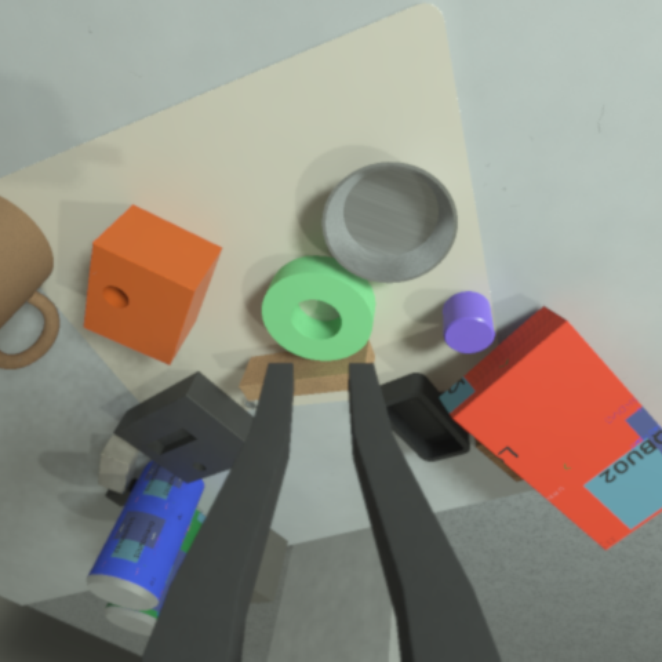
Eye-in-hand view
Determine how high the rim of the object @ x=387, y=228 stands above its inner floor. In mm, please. 14
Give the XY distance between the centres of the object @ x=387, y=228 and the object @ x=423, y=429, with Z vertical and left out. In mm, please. 163
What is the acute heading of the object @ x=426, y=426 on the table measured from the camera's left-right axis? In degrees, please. 52
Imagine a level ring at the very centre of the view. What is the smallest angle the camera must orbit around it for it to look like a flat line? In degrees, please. 48
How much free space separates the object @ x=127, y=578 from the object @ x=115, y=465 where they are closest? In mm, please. 11
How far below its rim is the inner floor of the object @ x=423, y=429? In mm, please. 14
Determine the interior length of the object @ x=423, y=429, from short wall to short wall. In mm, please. 66
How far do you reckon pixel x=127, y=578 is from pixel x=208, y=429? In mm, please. 146
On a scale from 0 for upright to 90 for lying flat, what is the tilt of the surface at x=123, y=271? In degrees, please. 90
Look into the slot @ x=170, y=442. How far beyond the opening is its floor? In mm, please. 10
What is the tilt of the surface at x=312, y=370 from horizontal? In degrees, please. 89
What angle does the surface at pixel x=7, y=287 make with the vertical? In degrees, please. 3
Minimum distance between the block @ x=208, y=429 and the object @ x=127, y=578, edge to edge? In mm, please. 14
